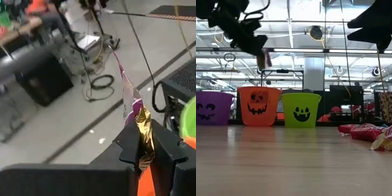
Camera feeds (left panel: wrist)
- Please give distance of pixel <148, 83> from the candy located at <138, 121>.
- ~1.88 m
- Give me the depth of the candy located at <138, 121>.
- ~0.10 m
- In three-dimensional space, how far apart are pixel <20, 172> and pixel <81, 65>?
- ~2.87 m
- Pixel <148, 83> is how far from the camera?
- ~1.89 m
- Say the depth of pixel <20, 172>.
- ~0.04 m
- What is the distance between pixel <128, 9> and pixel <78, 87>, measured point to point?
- ~2.73 m
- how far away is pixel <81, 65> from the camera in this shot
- ~2.85 m
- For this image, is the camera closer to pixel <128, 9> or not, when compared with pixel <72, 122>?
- no
